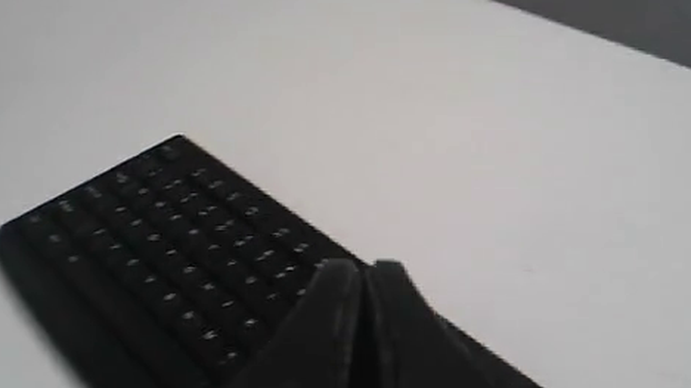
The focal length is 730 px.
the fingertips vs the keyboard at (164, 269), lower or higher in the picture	Lower.
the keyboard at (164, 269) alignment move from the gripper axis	0.11 meters left and 0.14 meters down.
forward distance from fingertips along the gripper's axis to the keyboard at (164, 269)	0.27 meters.
